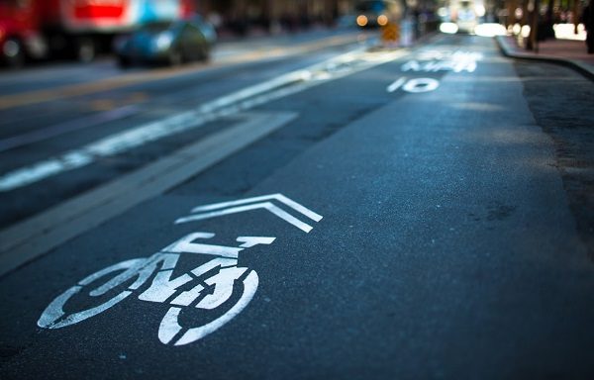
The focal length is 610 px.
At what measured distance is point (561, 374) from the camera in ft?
9.60

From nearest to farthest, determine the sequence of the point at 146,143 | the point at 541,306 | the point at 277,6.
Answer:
the point at 541,306, the point at 146,143, the point at 277,6

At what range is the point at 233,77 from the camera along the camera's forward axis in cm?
2000

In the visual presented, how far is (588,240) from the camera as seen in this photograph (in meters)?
4.07

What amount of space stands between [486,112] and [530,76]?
1.53m

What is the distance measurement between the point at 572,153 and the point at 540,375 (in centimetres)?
303

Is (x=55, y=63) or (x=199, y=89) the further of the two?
(x=55, y=63)

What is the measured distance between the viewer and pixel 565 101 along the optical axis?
648cm

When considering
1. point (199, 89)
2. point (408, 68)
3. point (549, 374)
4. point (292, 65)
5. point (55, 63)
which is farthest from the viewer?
point (55, 63)

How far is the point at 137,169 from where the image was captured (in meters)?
9.77

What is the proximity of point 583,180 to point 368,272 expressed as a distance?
2115 millimetres

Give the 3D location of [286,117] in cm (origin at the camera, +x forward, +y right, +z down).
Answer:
(1172, -20, -141)

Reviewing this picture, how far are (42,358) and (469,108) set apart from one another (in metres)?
6.15

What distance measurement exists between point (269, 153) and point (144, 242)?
3.16 m

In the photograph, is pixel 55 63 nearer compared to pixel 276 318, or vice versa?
pixel 276 318

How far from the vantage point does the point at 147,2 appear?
101 feet

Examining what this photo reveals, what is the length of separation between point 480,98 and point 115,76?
16275 millimetres

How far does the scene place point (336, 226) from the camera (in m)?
5.14

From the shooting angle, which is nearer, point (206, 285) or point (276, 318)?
point (276, 318)

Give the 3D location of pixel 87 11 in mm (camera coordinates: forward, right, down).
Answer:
(28047, -9700, -8279)

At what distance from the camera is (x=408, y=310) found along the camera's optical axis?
365cm

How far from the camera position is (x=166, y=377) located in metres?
3.49

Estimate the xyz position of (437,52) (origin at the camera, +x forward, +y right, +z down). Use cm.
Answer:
(1711, 396, -388)
